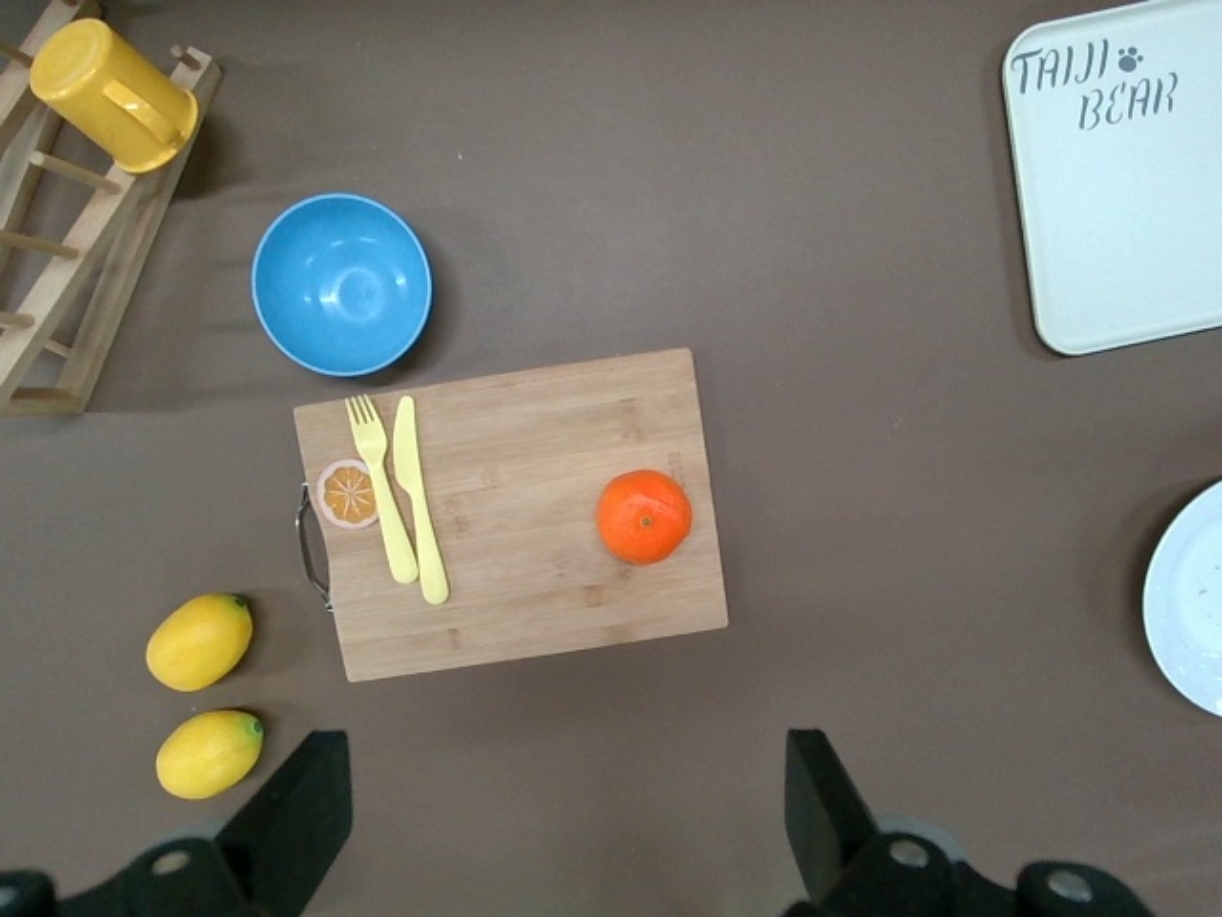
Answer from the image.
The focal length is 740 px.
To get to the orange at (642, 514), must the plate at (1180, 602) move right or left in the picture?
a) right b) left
b)
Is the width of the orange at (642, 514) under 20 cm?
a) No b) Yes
b)
